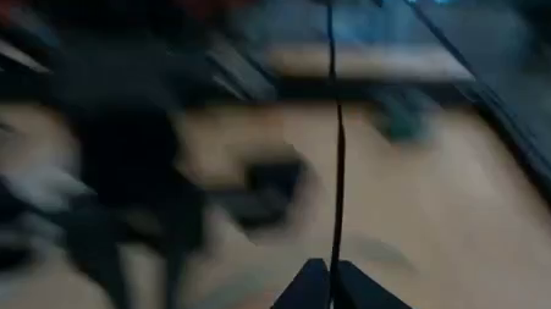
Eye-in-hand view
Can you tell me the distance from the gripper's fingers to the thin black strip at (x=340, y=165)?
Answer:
0.331 m
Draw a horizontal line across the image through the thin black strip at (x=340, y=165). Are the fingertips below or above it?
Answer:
below
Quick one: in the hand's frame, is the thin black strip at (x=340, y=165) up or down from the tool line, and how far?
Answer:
down 0.053 m
